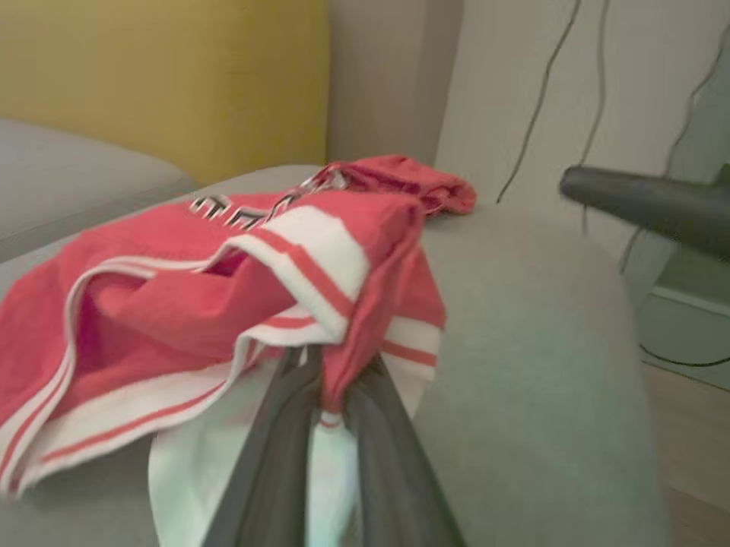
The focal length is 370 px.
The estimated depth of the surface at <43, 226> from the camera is 40 centimetres.
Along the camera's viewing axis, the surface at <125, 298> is 13 centimetres out.
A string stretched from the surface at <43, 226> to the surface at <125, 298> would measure 40 centimetres.
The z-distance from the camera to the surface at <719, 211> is 17 centimetres.
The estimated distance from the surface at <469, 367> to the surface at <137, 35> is 76 centimetres.
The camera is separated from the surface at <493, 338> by 24 centimetres.
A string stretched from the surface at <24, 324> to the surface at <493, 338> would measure 25 centimetres.
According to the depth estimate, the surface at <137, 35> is 61 centimetres from the camera.
